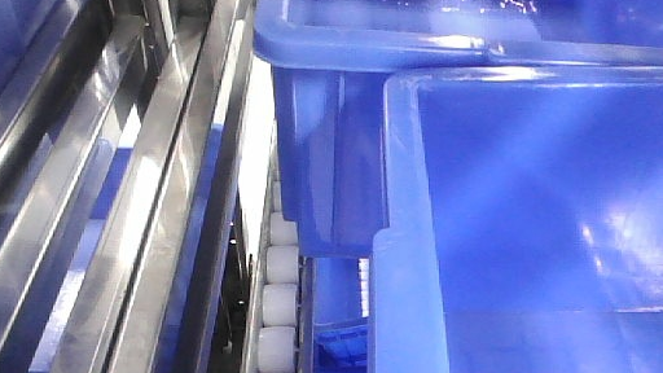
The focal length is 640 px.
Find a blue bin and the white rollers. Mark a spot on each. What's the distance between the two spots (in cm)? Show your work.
Blue bin: at (615, 295), depth ≈ 42.1 cm
White rollers: at (272, 360), depth ≈ 40.5 cm
Gap across the image ≈ 22.5 cm
Depth gap = 42.1 − 40.5 = 1.6 cm
Distance = √(gap across the image² + depth gap²) = √(22.5² + 1.6²) = 22.6 cm
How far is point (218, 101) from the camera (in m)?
0.585
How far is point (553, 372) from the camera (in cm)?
39.2
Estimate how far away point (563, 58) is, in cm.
32.6
